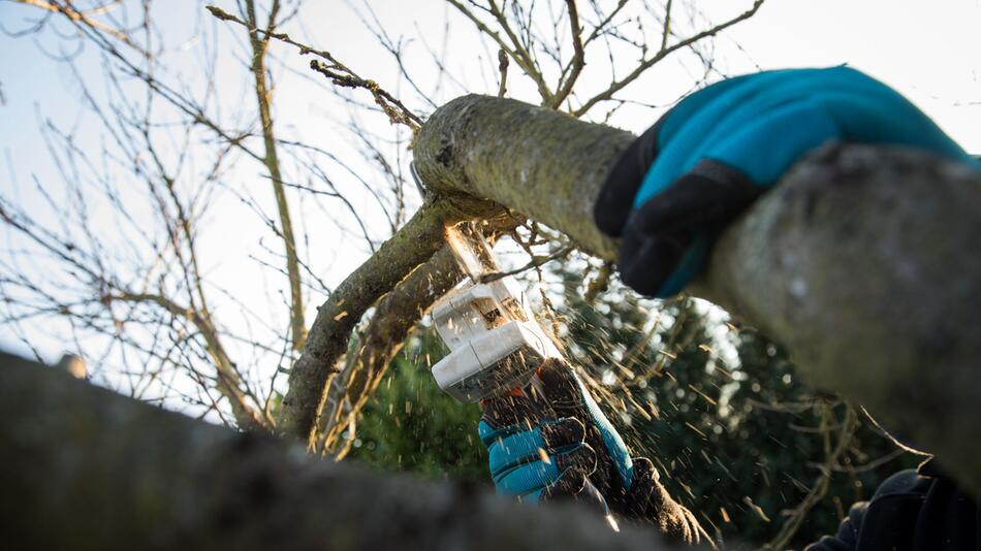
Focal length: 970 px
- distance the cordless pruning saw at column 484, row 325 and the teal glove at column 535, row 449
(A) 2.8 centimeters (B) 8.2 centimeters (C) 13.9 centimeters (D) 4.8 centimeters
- C
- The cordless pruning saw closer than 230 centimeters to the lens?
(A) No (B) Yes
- B
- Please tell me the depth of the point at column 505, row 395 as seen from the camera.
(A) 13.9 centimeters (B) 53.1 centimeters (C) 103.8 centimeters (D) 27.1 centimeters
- C
